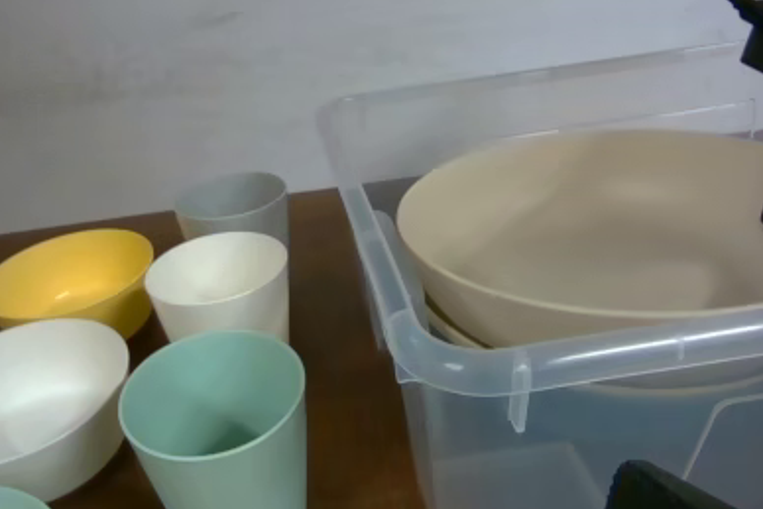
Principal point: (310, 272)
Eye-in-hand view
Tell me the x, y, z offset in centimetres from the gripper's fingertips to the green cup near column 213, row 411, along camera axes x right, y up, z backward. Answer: (-4.4, -3.1, -20.1)
